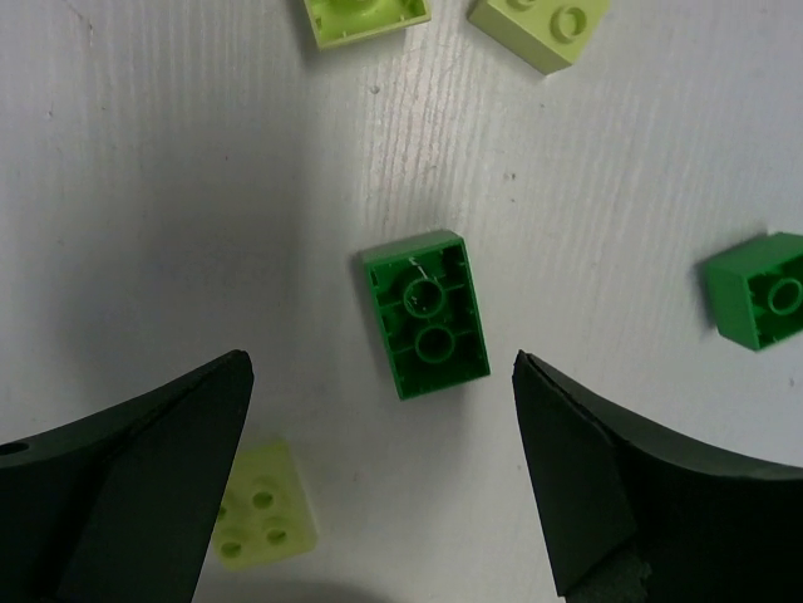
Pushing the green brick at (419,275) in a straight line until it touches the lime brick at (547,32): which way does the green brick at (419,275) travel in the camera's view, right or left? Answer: right
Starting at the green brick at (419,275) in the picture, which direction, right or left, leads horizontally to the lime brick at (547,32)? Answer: right
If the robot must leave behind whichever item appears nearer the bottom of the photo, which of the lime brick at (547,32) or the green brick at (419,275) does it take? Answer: the lime brick
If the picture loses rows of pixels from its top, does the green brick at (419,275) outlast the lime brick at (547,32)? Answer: yes
